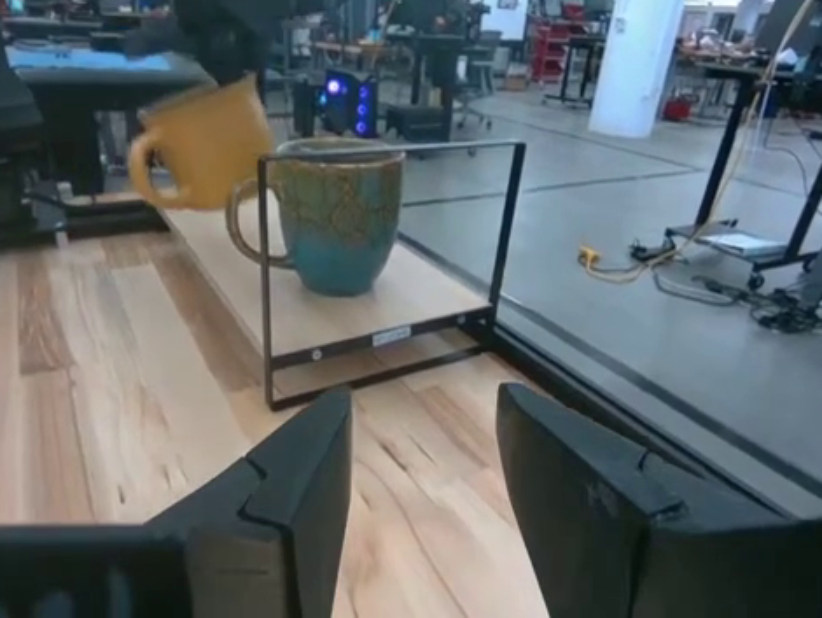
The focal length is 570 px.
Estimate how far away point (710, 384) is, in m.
2.088
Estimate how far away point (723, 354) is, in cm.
229.4
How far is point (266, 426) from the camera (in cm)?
39.6
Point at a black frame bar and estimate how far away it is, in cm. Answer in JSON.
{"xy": [476, 321], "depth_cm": 49.6}
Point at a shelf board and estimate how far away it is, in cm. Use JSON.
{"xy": [417, 294], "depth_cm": 49.4}
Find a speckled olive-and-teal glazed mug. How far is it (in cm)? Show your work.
Pixel: (336, 191)
Endpoints: (280, 217), (397, 217)
Size in pixels = 397 - 280 = 117 px
Physical size ≈ 9.1 cm
Distance = focal length · physical size / size in pixels = 570 · 9.1 / 117 = 44.3 cm
